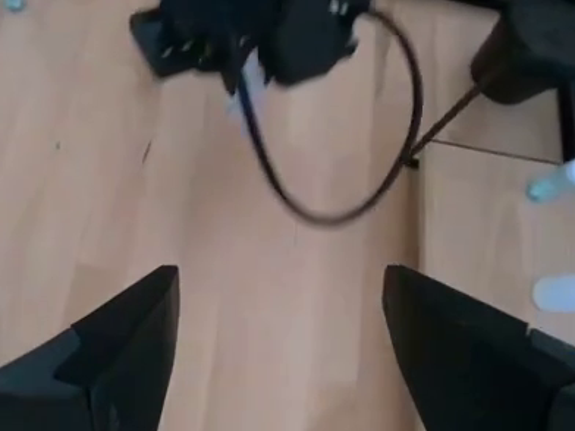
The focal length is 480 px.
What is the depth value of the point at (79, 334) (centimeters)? 6.7 cm.
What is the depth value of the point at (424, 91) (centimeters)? 58.3 cm.
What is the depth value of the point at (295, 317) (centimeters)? 47.3 cm.
